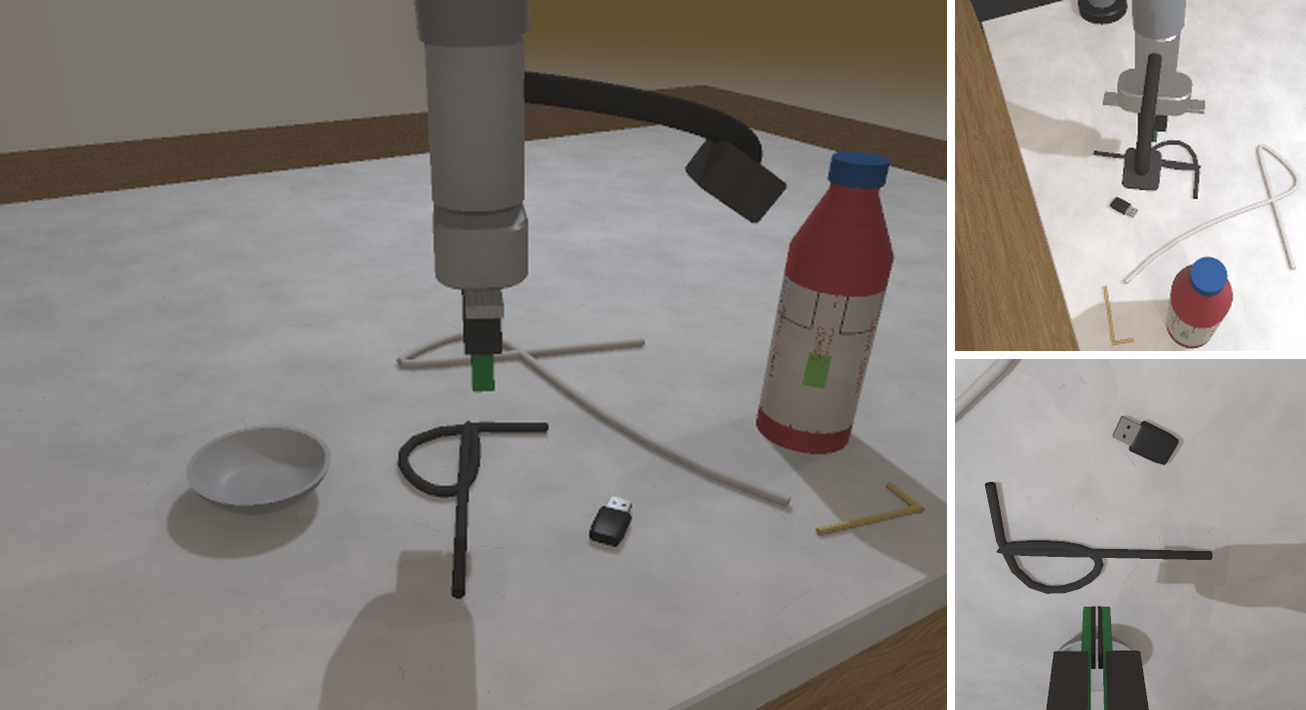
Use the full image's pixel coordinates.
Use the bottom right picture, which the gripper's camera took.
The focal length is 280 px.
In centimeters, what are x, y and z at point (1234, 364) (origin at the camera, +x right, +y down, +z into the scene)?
(5.2, -8.8, 15.4)

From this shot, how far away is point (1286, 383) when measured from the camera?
0.164m

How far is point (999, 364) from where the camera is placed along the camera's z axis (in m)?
0.131

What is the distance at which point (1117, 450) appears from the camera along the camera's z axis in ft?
0.554

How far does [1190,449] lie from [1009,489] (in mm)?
115

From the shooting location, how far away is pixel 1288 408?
17.1 centimetres

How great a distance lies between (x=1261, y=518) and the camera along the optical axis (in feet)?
0.685

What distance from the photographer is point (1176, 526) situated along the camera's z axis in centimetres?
20.3

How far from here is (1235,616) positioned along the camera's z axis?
0.261 m

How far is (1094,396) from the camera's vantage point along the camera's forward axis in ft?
0.497

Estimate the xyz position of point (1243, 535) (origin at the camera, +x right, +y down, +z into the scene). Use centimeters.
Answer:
(7.9, 0.1, 21.5)

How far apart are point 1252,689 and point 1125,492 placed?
27.9 cm

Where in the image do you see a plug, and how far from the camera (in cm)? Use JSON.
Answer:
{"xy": [1146, 440], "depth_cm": 16.1}
